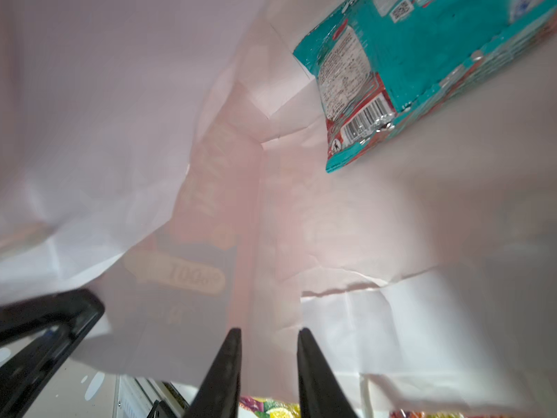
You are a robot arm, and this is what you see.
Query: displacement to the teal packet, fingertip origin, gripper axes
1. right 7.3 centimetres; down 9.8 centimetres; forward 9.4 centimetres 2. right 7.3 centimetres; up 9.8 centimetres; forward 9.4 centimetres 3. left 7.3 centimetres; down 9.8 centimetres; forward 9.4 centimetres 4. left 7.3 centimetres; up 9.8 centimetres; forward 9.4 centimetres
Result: 2
